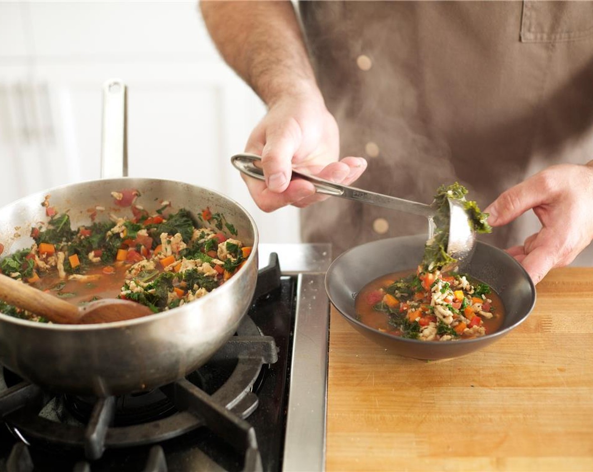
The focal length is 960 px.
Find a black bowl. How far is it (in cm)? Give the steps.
Position in the image: (409, 259)
Opposite edges: (325, 281), (533, 300)
Size in the image = √((533 − 325)² + (300 − 281)²) = 209 px
Real size ≈ 20.1 cm
Distance = focal length × real size ÷ size in the image = 960 × 20.1 ÷ 209 = 92.3 cm
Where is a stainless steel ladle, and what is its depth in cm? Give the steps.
Position in the image: (332, 189)
Opposite edges: (232, 156), (474, 235)
Size in the image = √((474 − 232)² + (235 − 156)²) = 255 px
Real size ≈ 24.4 cm
Distance = focal length × real size ÷ size in the image = 960 × 24.4 ÷ 255 = 91.9 cm
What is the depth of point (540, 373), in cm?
83.9
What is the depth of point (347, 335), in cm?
89.6
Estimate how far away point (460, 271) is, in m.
0.95
